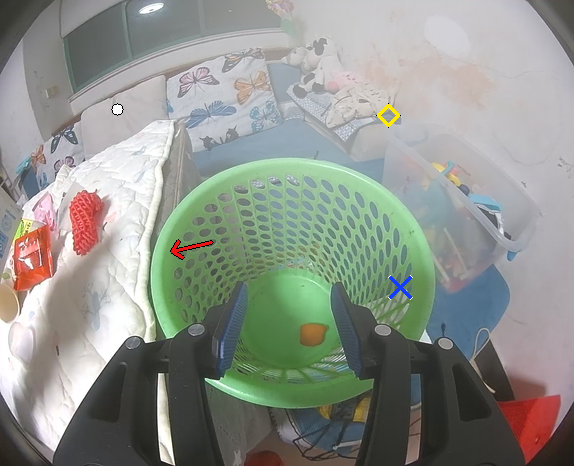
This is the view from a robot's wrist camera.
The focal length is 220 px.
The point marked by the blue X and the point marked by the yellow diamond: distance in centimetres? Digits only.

80

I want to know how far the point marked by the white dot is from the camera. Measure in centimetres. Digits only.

77

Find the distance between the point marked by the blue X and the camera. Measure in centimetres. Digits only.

21

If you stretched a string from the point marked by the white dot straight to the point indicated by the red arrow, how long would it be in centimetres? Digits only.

117

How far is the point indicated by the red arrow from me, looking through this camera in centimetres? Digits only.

20

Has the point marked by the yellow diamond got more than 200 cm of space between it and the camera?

nope

